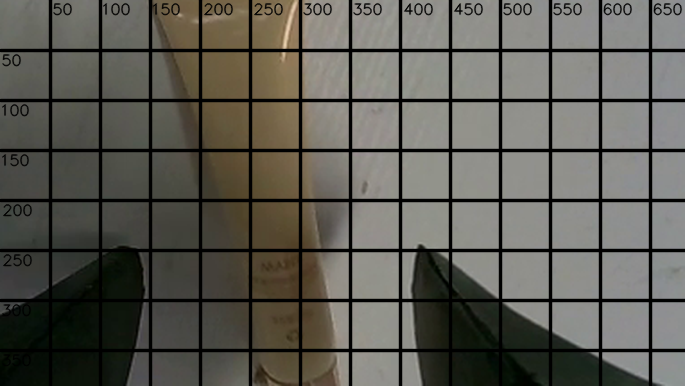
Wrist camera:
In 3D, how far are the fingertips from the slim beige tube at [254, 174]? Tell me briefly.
Roughly 2.1 cm.
